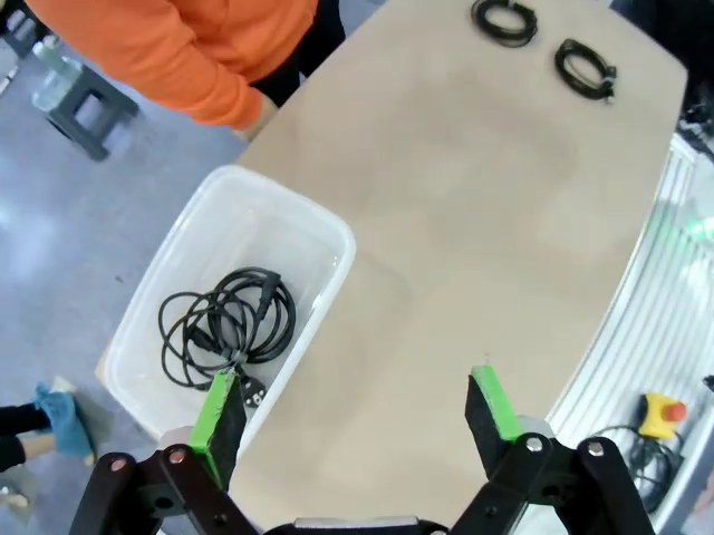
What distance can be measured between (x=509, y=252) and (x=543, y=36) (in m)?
0.454

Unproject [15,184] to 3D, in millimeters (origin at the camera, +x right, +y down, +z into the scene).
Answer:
(-1949, -516, 1673)

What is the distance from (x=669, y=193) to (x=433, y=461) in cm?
77.4

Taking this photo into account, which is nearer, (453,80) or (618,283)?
(618,283)

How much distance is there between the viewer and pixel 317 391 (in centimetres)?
53.4

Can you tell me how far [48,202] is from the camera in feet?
5.343

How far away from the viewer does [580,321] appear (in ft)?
1.744

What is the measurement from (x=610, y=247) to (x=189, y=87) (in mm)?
655

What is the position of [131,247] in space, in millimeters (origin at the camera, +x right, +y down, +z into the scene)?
(-966, -115, 1551)

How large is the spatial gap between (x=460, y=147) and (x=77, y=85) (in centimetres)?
160.4

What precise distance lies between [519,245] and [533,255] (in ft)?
0.087

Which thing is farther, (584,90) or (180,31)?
(584,90)

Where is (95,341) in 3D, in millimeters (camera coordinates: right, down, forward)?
(-1137, 292, 1493)

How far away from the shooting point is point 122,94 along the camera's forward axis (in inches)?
60.09

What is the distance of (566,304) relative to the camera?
1.762 ft

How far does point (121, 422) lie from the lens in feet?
4.693

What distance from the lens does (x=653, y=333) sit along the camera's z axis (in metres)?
0.660

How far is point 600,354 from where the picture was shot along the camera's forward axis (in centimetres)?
65.9

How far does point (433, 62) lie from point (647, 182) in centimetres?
43.0

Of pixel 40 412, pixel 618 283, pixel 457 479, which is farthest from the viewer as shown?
pixel 40 412

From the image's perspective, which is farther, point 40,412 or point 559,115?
point 40,412

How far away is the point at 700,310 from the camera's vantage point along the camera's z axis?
65.9 centimetres

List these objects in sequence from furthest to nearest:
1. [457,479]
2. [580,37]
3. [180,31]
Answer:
[580,37] → [457,479] → [180,31]
